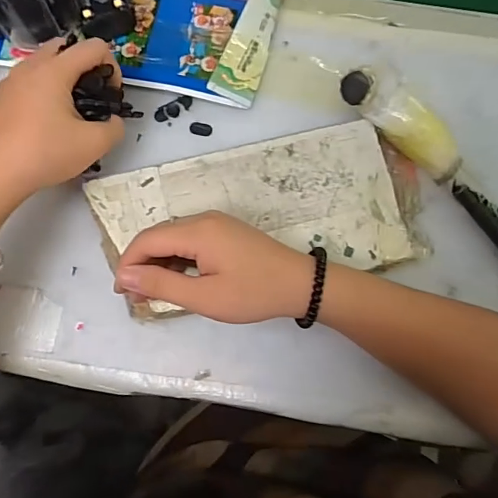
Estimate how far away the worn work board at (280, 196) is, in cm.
33.8
